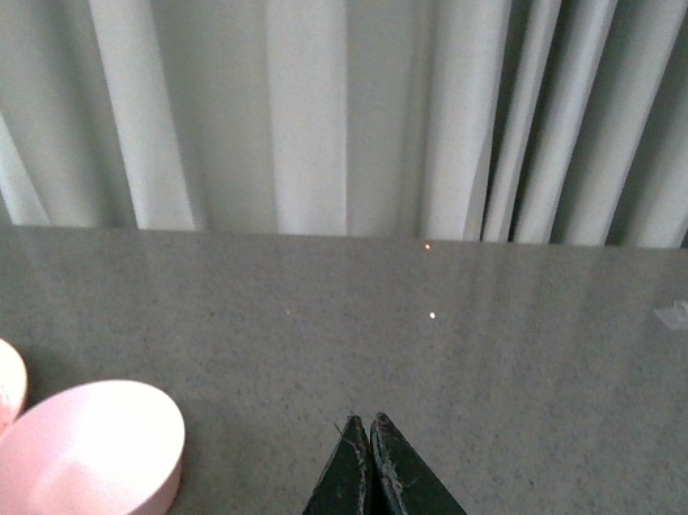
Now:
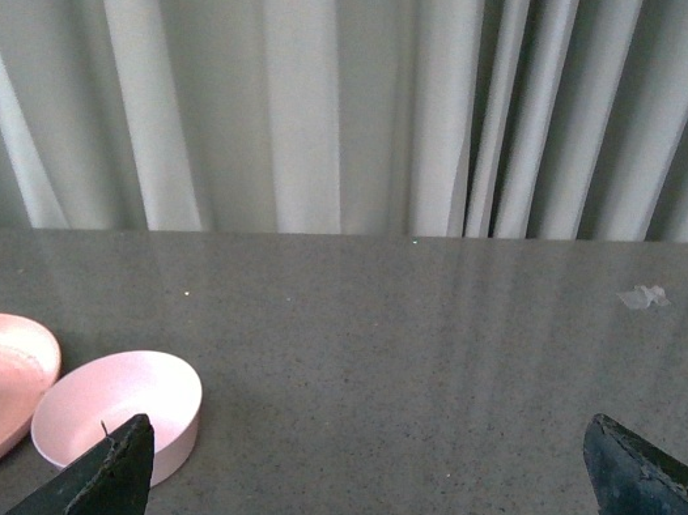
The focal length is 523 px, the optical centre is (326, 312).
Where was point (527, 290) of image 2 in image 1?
[554, 305]
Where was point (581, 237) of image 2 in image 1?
[611, 242]
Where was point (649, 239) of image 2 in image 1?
[686, 246]
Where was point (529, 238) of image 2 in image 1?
[553, 243]
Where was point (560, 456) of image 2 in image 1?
[600, 513]
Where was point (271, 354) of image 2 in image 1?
[267, 379]
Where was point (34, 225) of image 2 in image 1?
[14, 222]
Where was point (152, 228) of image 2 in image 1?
[141, 226]
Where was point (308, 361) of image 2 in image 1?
[308, 388]
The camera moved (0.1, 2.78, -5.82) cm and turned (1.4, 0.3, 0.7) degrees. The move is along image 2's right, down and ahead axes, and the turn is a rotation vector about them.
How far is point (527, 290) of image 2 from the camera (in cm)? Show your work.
In image 1: (554, 305)
Lens distortion: small
Corrected for the turn = (554, 305) rotated by (-1.4, -0.3, -0.7) degrees = (551, 315)
Disparity in y = 315 − 290 = 25 px
Pixels from centre = 315 − 312 = 3 px
Depth = (focal length × move down − pixels from centre × move ahead) ÷ disparity = (523 × 2.78 − 3 × (-5.82)) ÷ 25 = (1453.94 − (-17.46)) ÷ 25 = 1471.4 ÷ 25 = 58.9 cm
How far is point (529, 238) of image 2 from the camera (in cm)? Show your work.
In image 1: (553, 243)
Lens distortion: small
Corrected for the turn = (553, 243) rotated by (-1.4, -0.3, -0.7) degrees = (548, 253)
Disparity in x = 548 − 529 = 19 px
Pixels from centre = 548 − 326 = 222 px
Depth = (focal length × move right − pixels from centre × move ahead) ÷ disparity = (523 × 0.1 − 222 × (-5.82)) ÷ 19 = (52.3 − (-1292.04)) ÷ 19 = 1344.34 ÷ 19 = 70.8 cm
